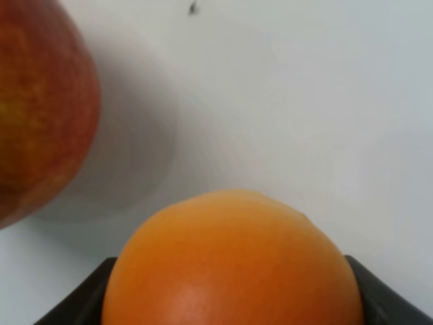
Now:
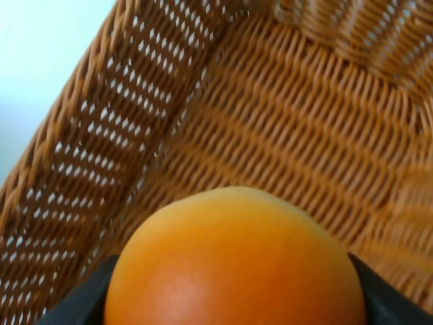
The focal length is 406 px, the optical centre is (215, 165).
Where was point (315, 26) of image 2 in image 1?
out of view
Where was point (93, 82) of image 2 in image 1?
out of view
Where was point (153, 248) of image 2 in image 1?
moved
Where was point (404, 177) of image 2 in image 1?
out of view
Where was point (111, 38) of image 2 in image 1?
out of view
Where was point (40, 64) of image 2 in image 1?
out of view
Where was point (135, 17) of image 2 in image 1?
out of view
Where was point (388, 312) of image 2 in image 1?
on the gripper
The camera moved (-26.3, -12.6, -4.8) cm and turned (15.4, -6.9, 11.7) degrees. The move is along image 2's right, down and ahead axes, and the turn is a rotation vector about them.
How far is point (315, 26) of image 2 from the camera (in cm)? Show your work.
In image 1: out of view, so can't triangulate
Estimated depth ≈ 22.6 cm
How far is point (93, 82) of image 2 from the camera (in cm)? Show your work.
In image 1: out of view, so can't triangulate
Estimated depth ≈ 19.7 cm
